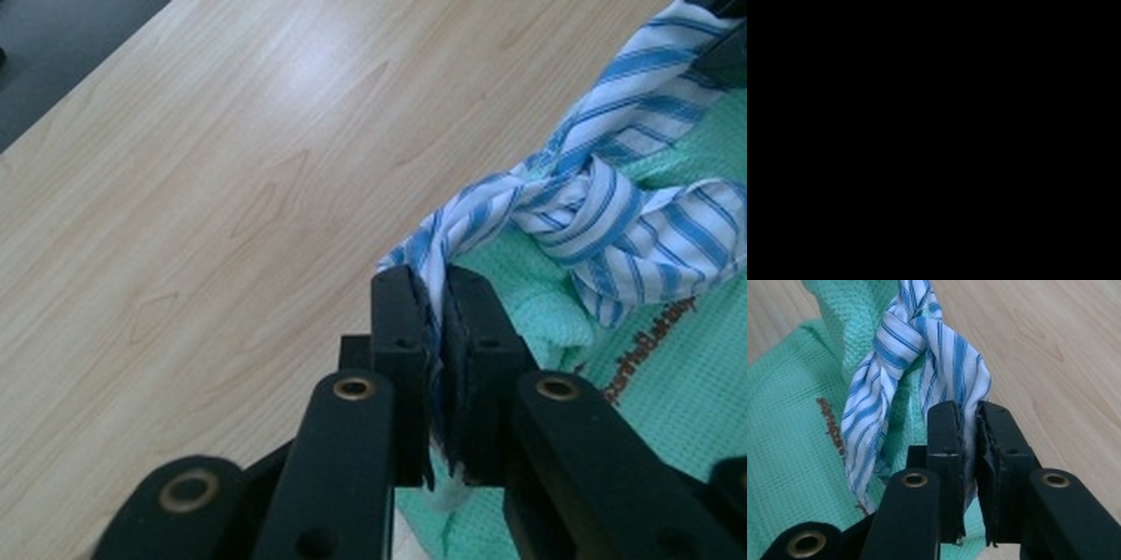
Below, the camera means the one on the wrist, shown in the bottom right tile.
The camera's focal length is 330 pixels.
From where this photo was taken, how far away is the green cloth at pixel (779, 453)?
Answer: Roughly 18.0 centimeters
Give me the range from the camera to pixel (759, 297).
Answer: Roughly 23.1 centimeters
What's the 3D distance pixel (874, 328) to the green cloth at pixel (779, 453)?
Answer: Roughly 9.1 centimeters
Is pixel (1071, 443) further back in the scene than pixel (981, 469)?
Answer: Yes
